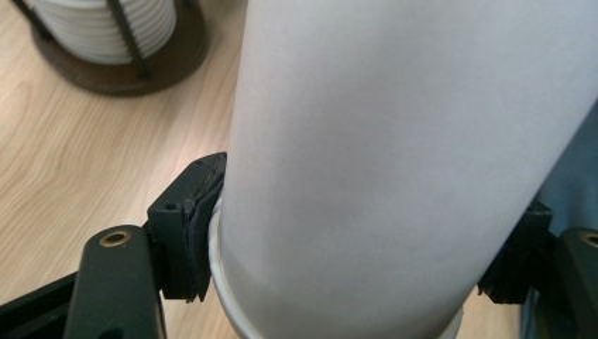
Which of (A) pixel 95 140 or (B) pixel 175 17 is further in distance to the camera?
(B) pixel 175 17

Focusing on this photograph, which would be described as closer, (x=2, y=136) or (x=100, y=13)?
(x=100, y=13)

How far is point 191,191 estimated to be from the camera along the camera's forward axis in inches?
2.90

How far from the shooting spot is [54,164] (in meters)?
0.179

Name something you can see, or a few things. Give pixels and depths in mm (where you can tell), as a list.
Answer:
- cup (395, 141)
- holder (105, 78): 191 mm

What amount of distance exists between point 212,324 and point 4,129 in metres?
0.168

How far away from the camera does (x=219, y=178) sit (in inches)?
3.24

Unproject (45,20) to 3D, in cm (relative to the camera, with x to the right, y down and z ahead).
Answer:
(-14.4, -8.5, 17.3)

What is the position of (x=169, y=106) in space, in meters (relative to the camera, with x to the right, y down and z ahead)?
(-0.086, -0.042, 0.205)

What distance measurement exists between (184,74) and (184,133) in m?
0.044

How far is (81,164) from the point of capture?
0.597 feet

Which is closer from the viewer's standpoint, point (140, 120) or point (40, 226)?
point (40, 226)

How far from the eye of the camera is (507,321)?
7.81 inches

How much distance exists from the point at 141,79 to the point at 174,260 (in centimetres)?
16.6

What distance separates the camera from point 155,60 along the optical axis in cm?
20.0

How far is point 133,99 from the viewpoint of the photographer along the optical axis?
0.201 m

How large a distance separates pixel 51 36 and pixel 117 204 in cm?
11.5

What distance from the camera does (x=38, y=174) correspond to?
17.6cm
